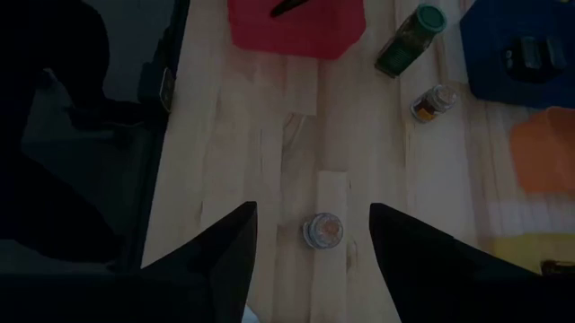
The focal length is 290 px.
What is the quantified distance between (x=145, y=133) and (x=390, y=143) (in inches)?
13.21

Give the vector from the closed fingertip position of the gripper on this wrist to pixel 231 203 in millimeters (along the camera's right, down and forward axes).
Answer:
(-82, 31, 250)

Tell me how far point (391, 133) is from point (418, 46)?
0.12m

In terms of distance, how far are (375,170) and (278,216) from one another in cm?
15.6

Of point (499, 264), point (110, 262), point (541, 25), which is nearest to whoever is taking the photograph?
point (499, 264)

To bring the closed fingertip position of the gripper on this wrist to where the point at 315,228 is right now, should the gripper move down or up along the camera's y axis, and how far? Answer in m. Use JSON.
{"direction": "down", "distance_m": 0.053}

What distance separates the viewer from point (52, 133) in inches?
13.15

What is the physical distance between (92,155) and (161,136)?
7.8 centimetres

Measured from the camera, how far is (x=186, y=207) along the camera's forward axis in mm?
346

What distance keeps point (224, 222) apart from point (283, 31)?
0.35m

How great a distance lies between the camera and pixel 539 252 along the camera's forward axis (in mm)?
439

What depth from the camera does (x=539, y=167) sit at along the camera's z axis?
0.44m

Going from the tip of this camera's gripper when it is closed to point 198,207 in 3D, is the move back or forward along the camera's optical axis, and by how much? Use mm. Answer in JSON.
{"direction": "forward", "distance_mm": 240}

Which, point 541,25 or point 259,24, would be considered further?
point 541,25

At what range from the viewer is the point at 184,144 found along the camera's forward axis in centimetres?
36.5

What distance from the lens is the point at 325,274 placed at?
361 mm

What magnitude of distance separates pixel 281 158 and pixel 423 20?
25.1 centimetres

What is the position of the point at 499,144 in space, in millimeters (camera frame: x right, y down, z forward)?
(351, -31, 479)

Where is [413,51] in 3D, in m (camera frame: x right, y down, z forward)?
(0.173, -0.156, 0.402)

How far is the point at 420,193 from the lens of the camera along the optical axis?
42.1 cm

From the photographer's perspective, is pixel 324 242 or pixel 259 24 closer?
pixel 324 242

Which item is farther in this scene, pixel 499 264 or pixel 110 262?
pixel 110 262

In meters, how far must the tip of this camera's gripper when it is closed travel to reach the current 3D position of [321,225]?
0.22

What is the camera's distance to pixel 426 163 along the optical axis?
1.434 ft

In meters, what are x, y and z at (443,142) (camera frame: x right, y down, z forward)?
(0.242, -0.033, 0.454)

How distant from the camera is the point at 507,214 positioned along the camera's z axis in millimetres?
445

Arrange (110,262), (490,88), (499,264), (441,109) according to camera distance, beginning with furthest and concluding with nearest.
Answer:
(490,88) → (441,109) → (110,262) → (499,264)
